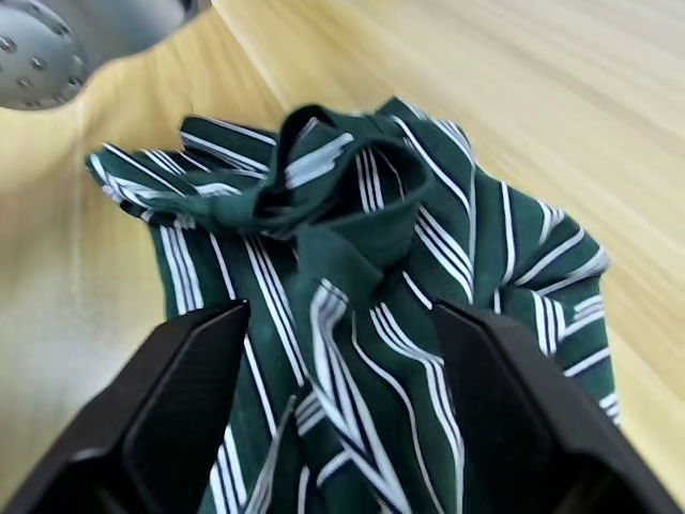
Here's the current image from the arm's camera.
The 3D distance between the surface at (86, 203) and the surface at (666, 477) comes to 12.1 inches.
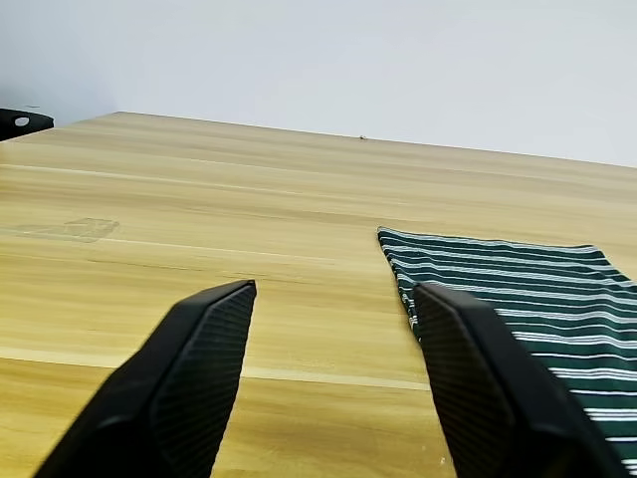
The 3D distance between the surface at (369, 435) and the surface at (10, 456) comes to 7.5 inches.
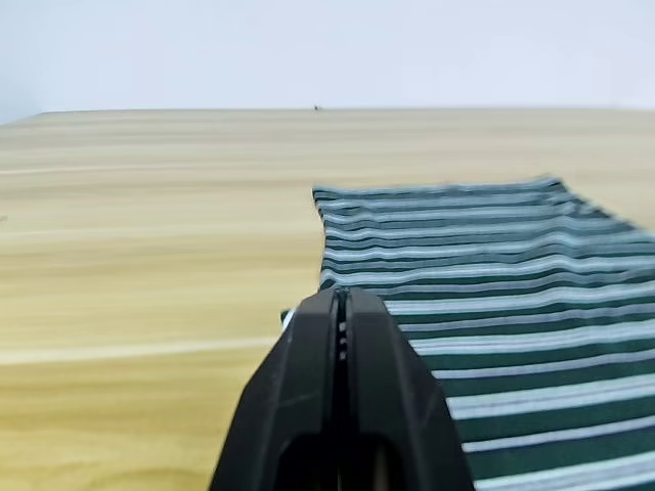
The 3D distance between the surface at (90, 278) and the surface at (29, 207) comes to 6.5 inches.
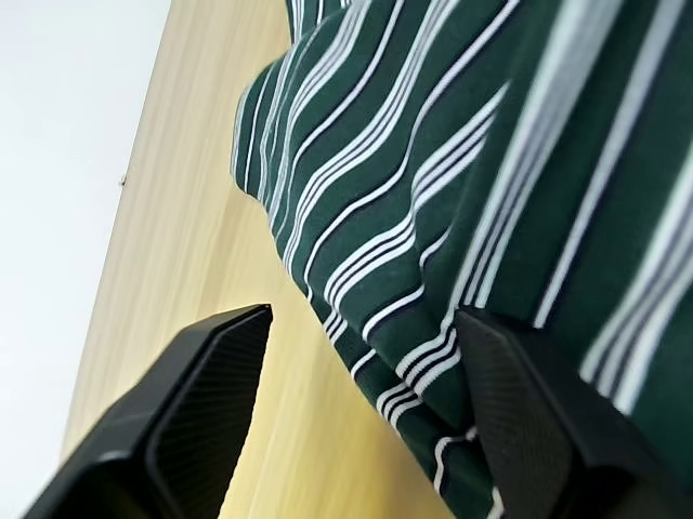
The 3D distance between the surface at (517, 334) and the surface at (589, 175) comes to 1.7 inches.
